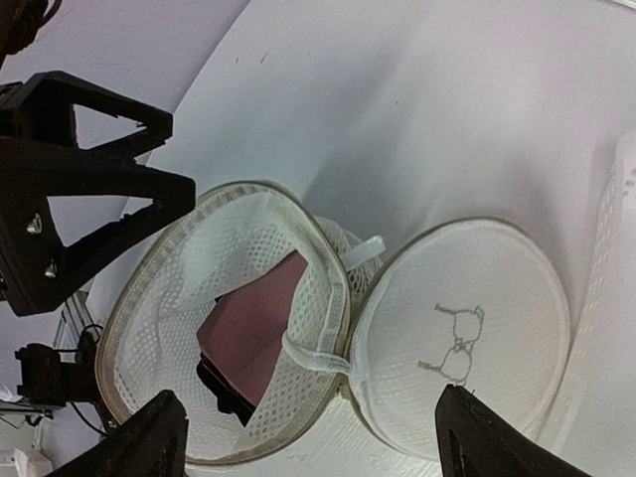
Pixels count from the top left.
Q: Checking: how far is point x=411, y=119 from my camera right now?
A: Roughly 29.9 centimeters
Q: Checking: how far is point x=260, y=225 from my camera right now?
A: Roughly 21.0 centimeters
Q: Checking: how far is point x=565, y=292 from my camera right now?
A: Roughly 19.8 centimeters
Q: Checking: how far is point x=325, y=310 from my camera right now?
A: Roughly 18.9 centimeters
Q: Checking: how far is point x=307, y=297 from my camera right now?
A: Roughly 19.2 centimeters
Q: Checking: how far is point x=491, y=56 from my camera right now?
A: Roughly 27.0 centimeters
